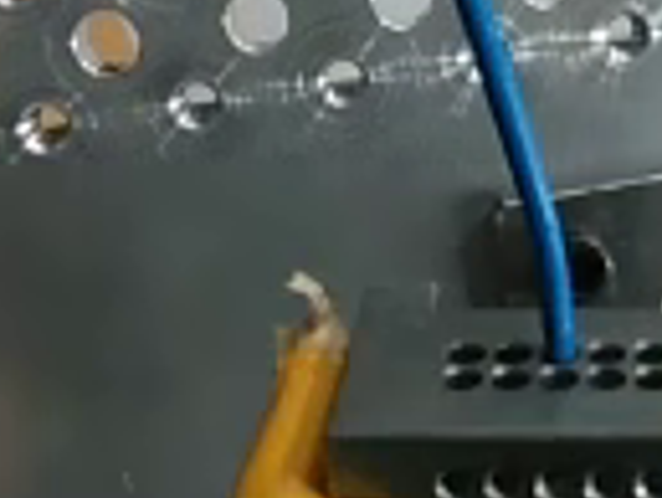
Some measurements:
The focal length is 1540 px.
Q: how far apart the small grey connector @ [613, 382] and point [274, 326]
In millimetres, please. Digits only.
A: 101
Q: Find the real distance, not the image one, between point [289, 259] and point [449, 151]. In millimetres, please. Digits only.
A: 27
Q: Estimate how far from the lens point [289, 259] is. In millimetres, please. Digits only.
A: 220
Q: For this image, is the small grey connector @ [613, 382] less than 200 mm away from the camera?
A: yes
